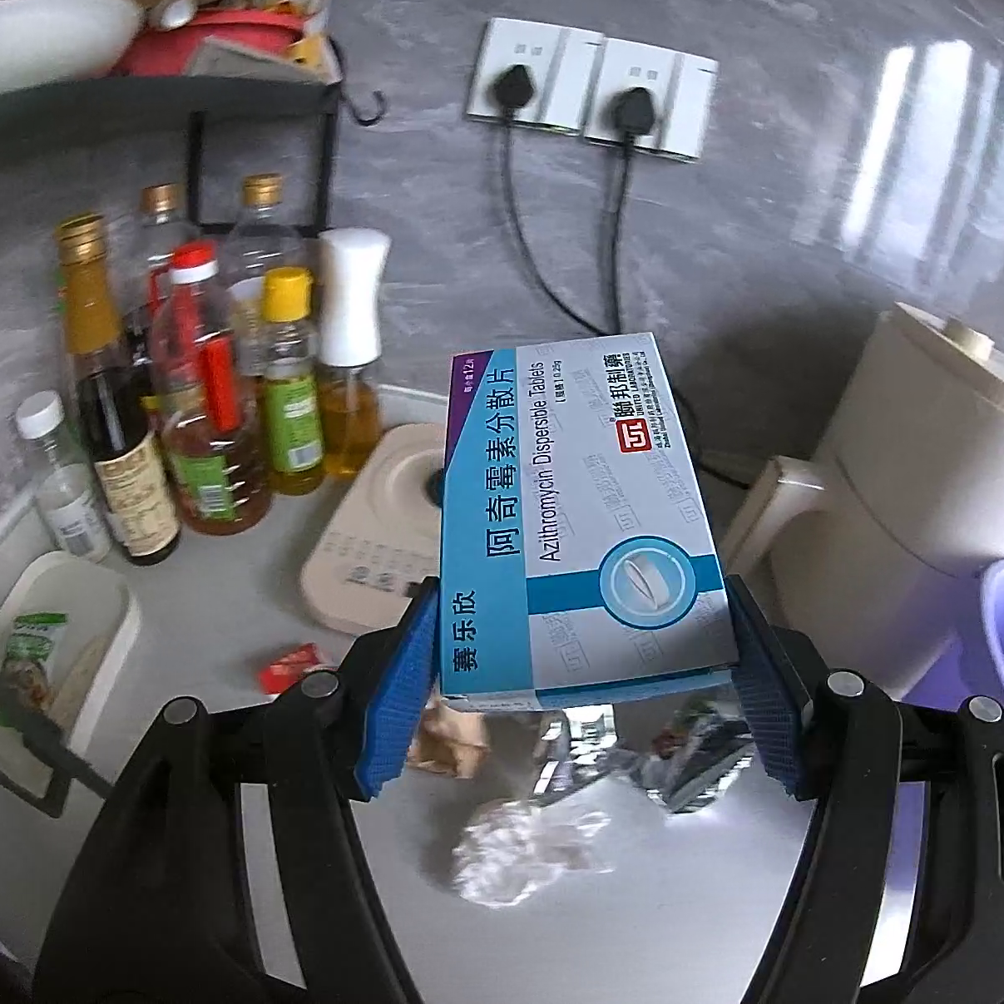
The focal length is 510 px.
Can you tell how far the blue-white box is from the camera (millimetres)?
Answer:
That's 106 millimetres.
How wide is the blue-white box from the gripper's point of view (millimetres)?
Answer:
That'd be about 61 millimetres.
